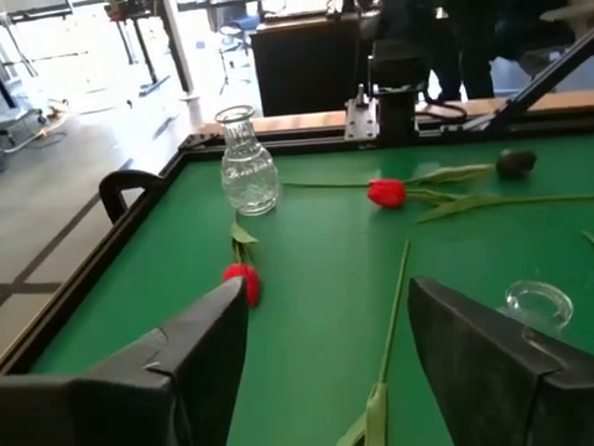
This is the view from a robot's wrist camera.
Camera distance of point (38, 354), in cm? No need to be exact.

Approx. 39 centimeters

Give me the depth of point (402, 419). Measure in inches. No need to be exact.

Approx. 11 inches

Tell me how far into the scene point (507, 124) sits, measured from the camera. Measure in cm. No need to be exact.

Approx. 61 centimeters

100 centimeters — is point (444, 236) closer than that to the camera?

Yep

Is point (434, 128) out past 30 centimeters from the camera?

Yep

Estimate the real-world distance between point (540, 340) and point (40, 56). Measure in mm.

Approx. 5404 millimeters

